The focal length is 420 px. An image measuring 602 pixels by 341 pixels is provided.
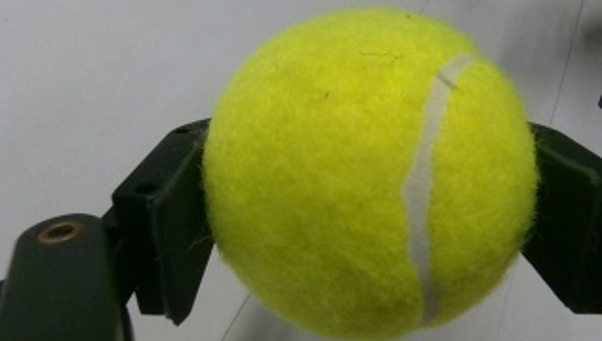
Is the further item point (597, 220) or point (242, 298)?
point (242, 298)

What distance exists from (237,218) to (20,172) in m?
0.140

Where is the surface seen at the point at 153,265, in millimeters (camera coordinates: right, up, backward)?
(-27, -18, -78)

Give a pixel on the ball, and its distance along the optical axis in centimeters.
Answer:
[370,174], 5.3 centimeters

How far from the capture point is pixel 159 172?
0.270 feet

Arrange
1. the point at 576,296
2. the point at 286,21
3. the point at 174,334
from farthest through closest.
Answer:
the point at 286,21 > the point at 174,334 > the point at 576,296

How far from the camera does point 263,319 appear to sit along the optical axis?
148mm

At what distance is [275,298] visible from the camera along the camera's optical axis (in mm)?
68

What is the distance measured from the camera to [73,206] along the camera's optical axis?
16.0 cm

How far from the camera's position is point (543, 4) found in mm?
273

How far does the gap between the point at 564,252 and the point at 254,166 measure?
0.214 ft

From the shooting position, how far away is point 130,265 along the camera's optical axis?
7.9cm

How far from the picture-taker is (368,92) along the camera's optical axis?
5.4cm

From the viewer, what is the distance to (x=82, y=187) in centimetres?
16.4

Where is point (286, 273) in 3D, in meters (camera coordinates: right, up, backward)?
(-0.002, -0.015, -0.061)

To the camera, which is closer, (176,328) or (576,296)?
(576,296)

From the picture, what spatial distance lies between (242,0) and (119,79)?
0.081 m
